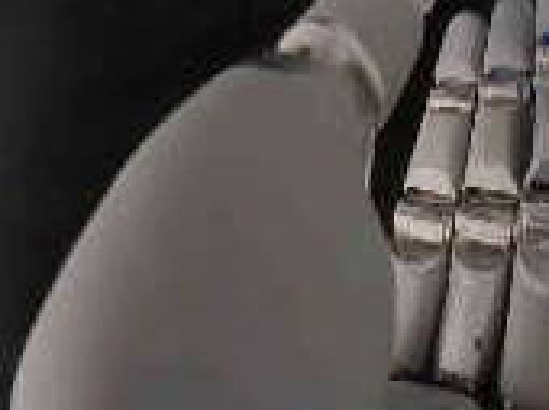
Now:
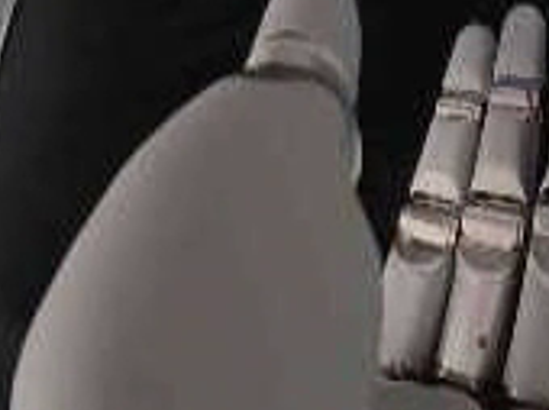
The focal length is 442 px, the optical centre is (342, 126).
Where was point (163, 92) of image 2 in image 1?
[142, 87]
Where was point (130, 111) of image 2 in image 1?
[112, 113]
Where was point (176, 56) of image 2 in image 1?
[151, 50]
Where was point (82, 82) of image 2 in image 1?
[62, 94]
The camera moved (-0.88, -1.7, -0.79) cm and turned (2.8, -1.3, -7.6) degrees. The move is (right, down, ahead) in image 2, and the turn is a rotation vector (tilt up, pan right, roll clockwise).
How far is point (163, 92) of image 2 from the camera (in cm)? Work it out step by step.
Same point in image 1: (142, 87)
Lens distortion: too large to triangulate
Depth by eye ~ 88.8 cm
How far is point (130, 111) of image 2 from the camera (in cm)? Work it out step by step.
Same point in image 1: (112, 113)
Lens distortion: too large to triangulate
Depth by eye ~ 91.1 cm
